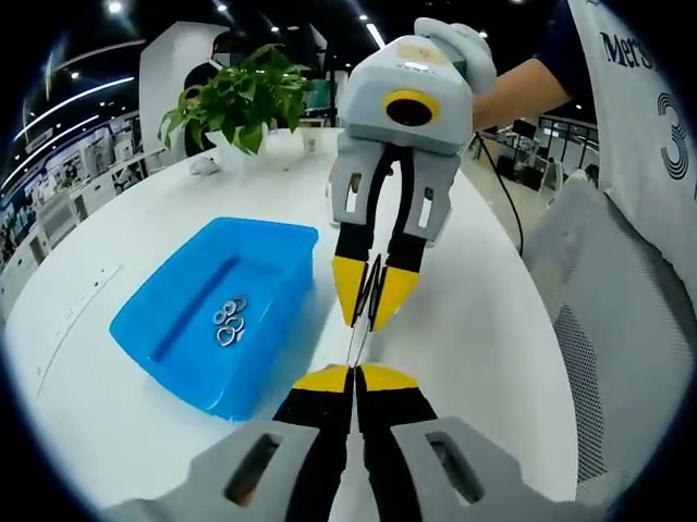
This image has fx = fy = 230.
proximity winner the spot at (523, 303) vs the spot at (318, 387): The spot at (318, 387)
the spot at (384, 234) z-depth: 30.1cm
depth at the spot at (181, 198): 40.2cm
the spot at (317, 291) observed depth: 21.2cm
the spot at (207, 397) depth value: 11.6cm
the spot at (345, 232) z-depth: 14.4cm
